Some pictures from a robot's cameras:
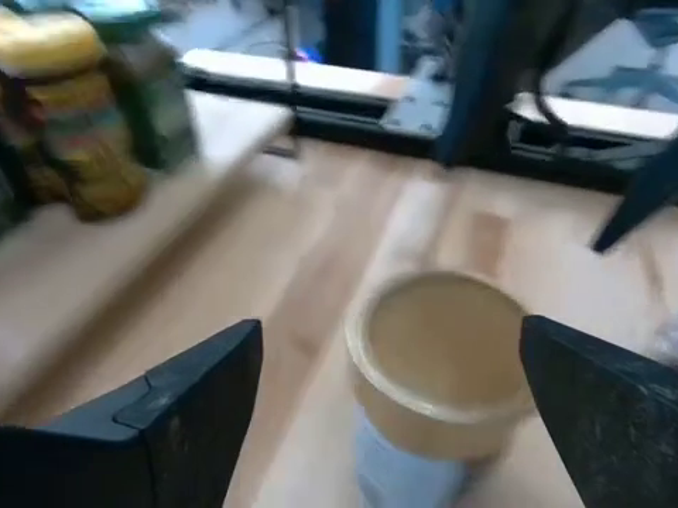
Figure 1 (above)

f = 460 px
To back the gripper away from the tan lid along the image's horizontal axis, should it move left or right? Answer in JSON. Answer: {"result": "right"}
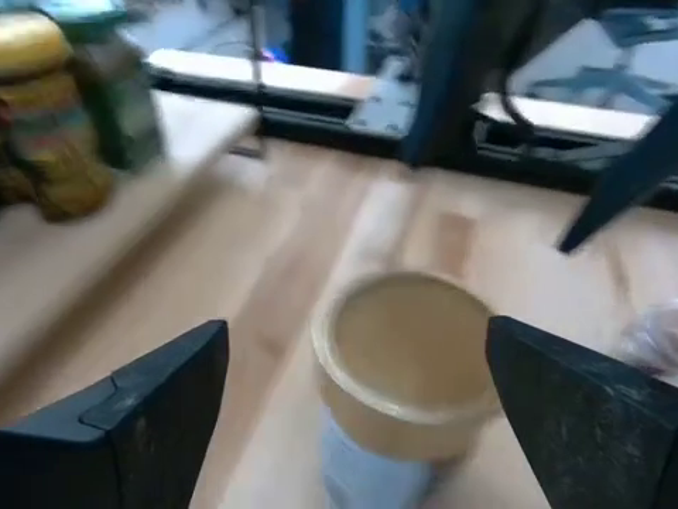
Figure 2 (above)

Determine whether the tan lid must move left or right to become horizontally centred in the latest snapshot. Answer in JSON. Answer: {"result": "right"}
